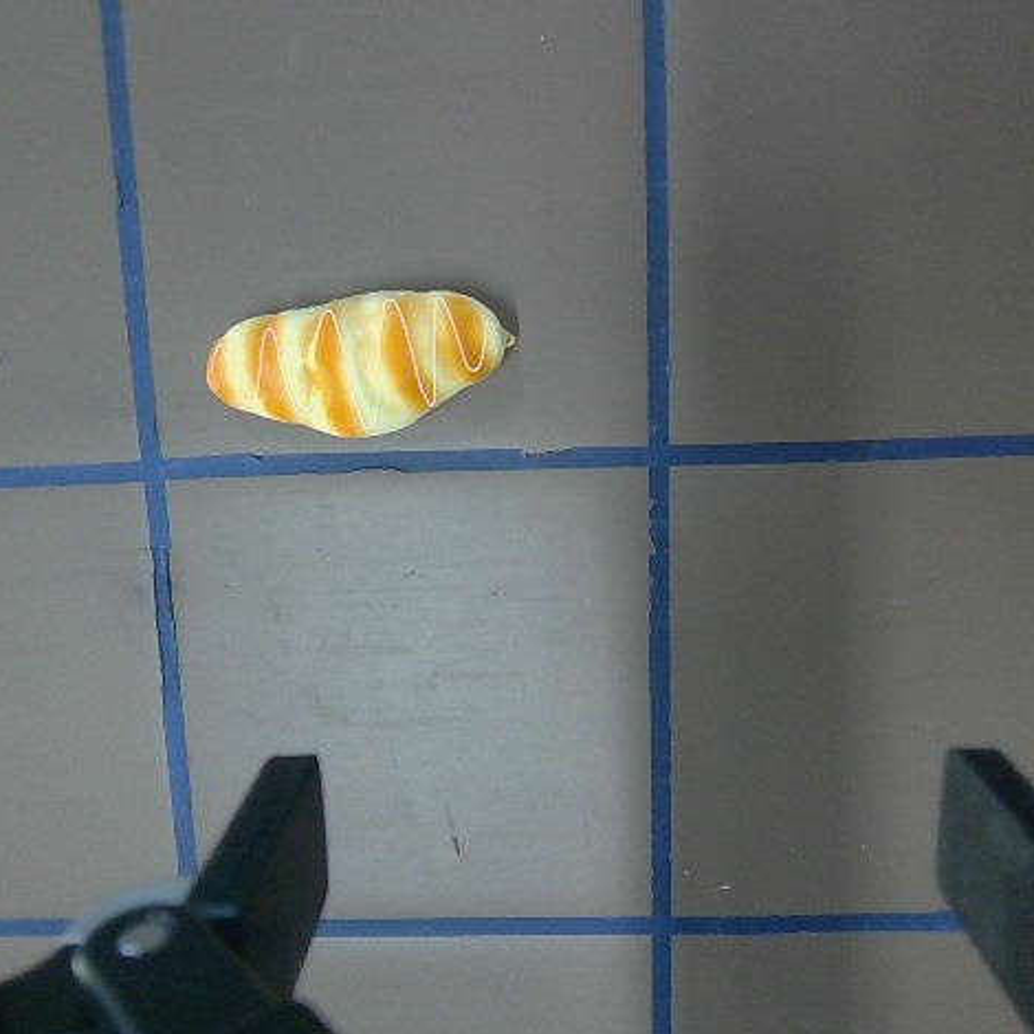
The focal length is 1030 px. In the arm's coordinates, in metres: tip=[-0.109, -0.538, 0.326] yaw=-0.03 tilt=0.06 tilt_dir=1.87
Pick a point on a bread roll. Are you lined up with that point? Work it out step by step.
Bread roll: at (357, 364)
Where the gripper would land: (614, 504)
Gap right in the image ≈ -0.110 m
Gap up in the image ≈ 0.067 m
Image right, in the arm's axes = (cos(yaw), sin(yaw)) = (cos(-0.03), sin(-0.03)) = (1.000, -0.030)
Image up, in the arm's axes = (-sin(yaw), cos(yaw)) = (0.030, 1.000)
Move = gap right · image right + gap up · image up = -0.110 · (1.000, -0.030) + 0.067 · (0.030, 1.000) = (-0.108, 0.070) m
Target = tip + move = (-0.109, -0.538) + (-0.108, 0.070) = (-0.217, -0.468) m
Length of the move = √((-0.108)² + 0.070²) = 0.129 m
Lined up (within 0.02 m)? 0.129 ≥ 0.02, so no
